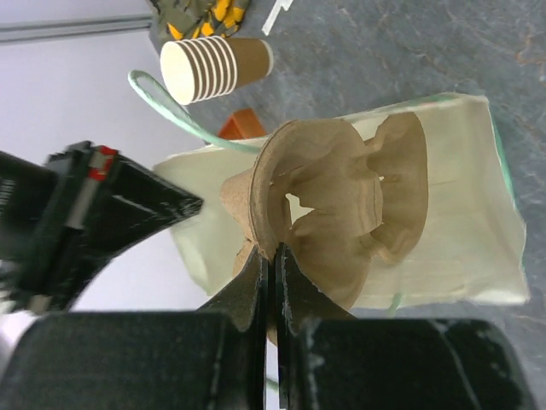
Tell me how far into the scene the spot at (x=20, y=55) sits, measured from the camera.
71.9cm
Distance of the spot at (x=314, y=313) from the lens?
7.4cm
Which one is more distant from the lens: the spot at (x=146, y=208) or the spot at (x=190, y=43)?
the spot at (x=190, y=43)
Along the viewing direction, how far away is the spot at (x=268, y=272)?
10.6cm
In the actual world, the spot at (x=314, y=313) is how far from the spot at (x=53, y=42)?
95.1cm
